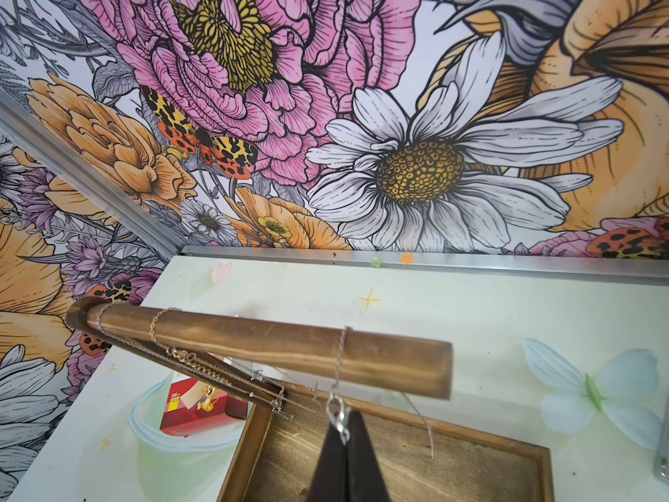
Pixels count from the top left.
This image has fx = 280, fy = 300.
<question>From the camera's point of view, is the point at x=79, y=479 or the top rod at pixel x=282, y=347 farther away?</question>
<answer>The point at x=79, y=479 lies farther out.</answer>
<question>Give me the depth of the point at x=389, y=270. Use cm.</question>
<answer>Somewhere near 42.0 cm.</answer>
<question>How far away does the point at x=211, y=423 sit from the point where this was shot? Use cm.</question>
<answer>36.2 cm, roughly.</answer>
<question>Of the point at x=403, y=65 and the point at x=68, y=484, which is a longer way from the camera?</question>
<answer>I'd go with the point at x=68, y=484.</answer>
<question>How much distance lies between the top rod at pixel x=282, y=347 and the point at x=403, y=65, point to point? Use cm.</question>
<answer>Estimated: 23.9 cm.</answer>
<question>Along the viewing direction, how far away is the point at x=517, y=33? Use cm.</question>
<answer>20.1 cm from the camera.</answer>
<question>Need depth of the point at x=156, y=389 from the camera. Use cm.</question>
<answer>47.0 cm from the camera.</answer>
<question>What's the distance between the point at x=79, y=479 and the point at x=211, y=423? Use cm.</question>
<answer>~26.2 cm</answer>
